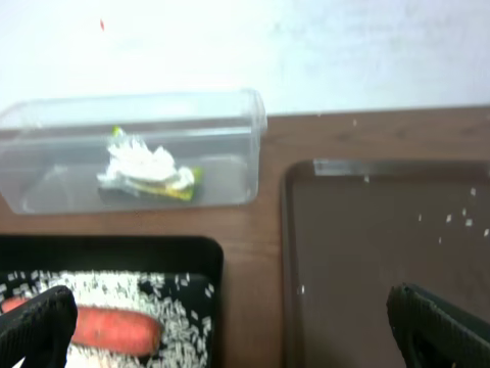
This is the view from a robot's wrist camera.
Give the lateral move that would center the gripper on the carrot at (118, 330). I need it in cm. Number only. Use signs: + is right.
-7.8
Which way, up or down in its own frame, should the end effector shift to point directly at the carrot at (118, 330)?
down
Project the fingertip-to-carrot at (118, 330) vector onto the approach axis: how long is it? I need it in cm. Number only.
9.0
